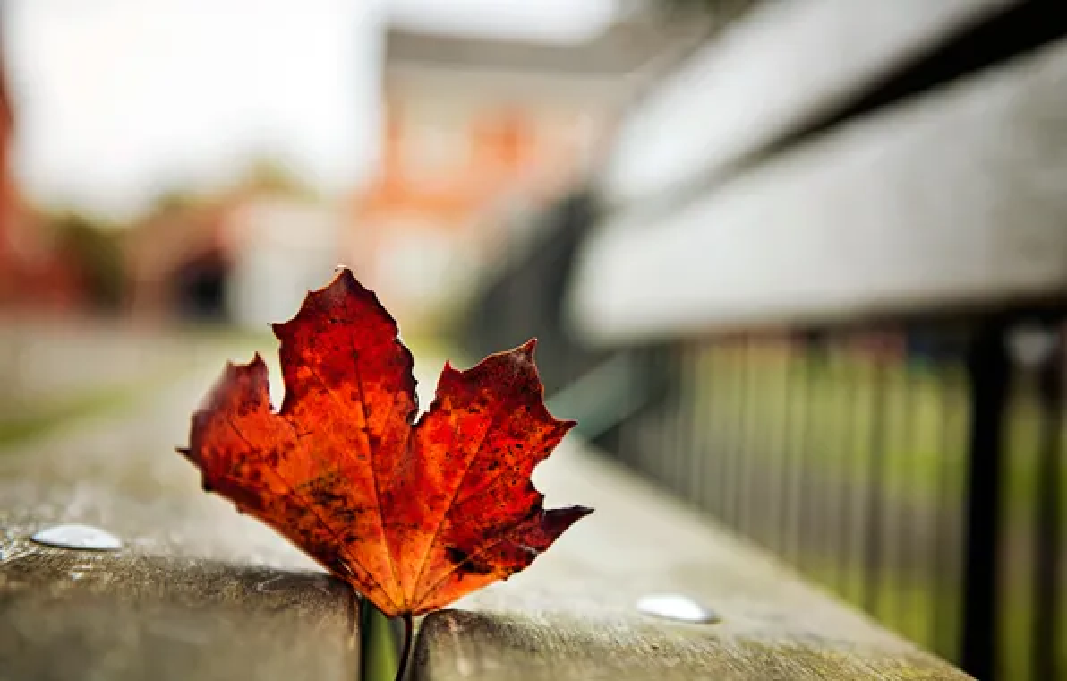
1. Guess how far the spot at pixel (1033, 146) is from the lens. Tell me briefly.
34.5 centimeters, roughly.
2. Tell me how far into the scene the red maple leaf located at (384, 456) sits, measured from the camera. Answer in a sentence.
Its depth is about 32.5 centimeters.
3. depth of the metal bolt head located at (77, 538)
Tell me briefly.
Close to 32.9 centimeters.
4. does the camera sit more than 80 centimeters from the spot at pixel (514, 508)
Nope.
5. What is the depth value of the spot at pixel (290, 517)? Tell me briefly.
Around 32.6 centimeters.
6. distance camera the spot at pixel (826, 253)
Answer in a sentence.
I'd say 37.1 centimeters.
